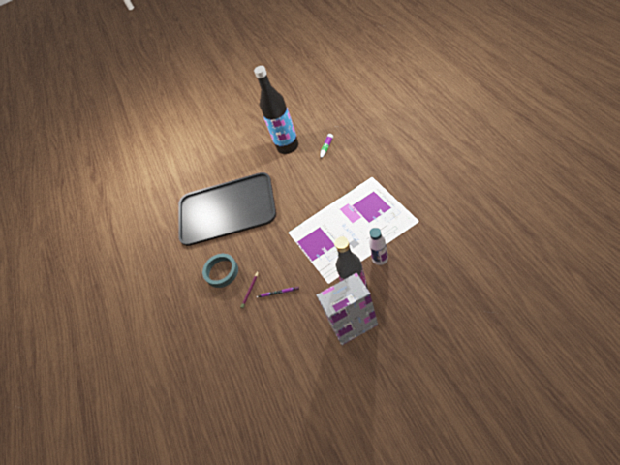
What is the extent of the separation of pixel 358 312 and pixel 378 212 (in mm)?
371

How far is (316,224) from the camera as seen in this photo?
4.301 ft

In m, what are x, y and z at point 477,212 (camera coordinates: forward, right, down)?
(1.215, 0.442, -0.052)

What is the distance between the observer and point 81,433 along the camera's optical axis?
3.666ft

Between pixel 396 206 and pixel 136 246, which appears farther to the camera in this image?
pixel 136 246

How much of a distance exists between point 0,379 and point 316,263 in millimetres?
919

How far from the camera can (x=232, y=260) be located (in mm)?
1277

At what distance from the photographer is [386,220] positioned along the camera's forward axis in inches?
49.82

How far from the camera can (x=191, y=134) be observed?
65.35 inches

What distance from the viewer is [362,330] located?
108.8 cm

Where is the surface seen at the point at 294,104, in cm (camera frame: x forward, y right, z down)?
(162.5, -5.3, -45.3)

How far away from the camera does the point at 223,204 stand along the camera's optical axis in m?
1.428

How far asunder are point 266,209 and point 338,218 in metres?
0.225

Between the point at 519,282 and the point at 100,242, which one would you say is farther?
the point at 100,242

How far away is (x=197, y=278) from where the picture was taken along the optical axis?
4.259ft

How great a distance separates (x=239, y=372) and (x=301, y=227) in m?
0.434
